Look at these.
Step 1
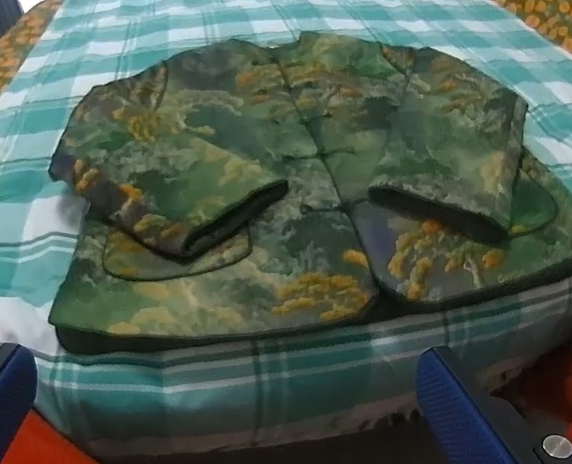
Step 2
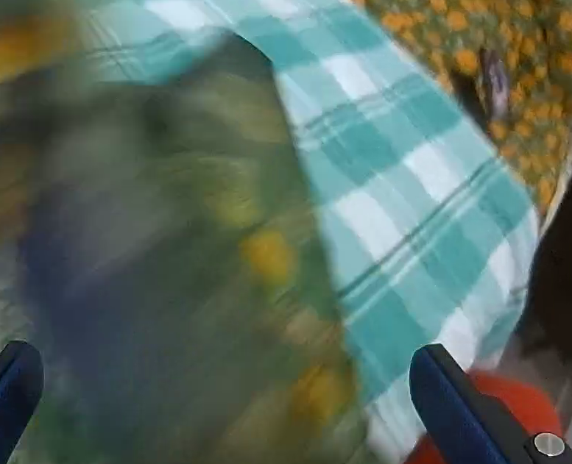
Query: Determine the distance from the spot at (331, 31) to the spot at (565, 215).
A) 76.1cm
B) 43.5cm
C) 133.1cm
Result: A
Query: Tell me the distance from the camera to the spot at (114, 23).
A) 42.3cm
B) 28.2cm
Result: A
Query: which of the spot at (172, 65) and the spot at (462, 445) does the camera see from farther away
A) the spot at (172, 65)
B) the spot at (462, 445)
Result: A
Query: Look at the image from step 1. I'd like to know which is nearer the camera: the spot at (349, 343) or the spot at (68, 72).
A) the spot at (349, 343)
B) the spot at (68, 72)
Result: A
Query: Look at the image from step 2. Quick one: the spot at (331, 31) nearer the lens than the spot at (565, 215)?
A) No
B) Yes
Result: B
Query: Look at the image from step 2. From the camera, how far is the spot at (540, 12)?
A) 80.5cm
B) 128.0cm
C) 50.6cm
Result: A
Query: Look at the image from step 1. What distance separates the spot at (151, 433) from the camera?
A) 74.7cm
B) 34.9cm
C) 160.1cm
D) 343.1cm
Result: B
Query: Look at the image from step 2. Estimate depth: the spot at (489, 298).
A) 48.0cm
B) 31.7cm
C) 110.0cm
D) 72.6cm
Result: A
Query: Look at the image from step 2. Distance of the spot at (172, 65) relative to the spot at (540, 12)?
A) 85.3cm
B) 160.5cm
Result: A
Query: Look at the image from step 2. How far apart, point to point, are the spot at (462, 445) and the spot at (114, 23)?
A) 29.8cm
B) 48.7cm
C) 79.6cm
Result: B
